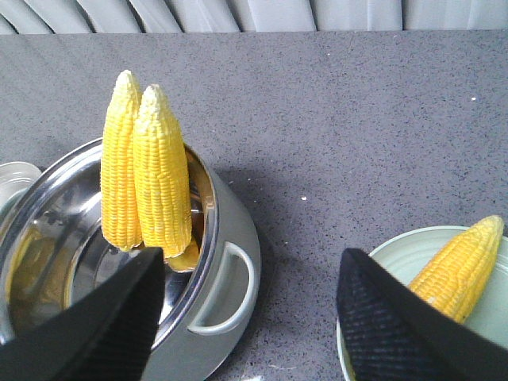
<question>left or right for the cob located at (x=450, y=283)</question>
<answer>Right</answer>
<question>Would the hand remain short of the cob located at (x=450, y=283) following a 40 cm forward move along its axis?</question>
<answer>No</answer>
